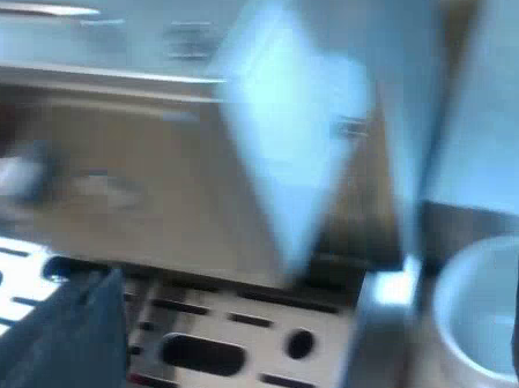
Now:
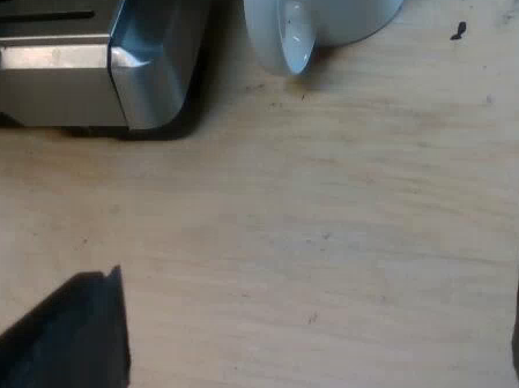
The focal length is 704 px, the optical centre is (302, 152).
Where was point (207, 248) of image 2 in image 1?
out of view
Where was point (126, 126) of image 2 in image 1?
out of view
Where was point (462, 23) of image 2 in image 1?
out of view
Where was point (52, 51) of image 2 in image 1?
out of view
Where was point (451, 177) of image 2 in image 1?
out of view
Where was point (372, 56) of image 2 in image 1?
out of view
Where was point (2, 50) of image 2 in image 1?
out of view
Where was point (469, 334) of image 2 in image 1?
out of view
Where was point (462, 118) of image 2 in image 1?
out of view
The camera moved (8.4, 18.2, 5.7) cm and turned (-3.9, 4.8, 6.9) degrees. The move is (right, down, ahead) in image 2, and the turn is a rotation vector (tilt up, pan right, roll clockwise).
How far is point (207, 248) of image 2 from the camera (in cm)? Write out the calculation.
In image 1: out of view, so can't triangulate
Estimated depth ≈ 31.6 cm
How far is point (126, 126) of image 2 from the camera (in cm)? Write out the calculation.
In image 1: out of view, so can't triangulate
Estimated depth ≈ 34.6 cm
